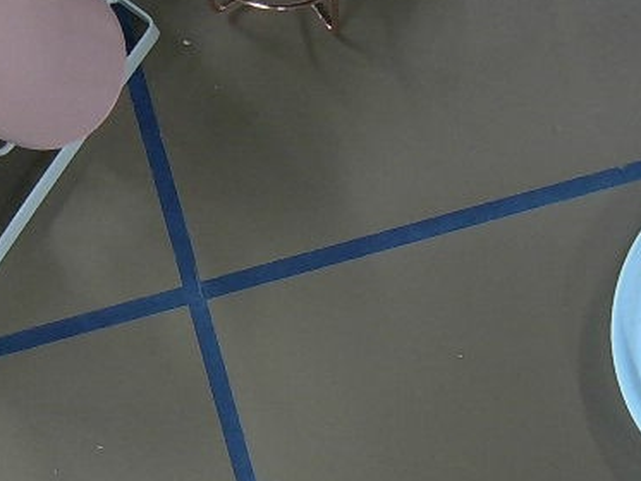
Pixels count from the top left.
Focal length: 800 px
Prompt: What's the distance from my viewpoint to the surface at column 346, row 291, in millimeters?
Response: That's 418 mm.

Prompt: Q: distance between the surface at column 91, row 363 and the surface at column 67, row 201, in millimeters?
Response: It comes to 85 mm.

Prompt: Determine whether the surface at column 91, row 363 is positioned at a distance of less than 1000 mm from the camera. (Y/N)
Response: Y.

Prompt: need distance the surface at column 325, row 133 to the surface at column 640, row 59
In millimeters, please.
Response: Just about 173 mm.

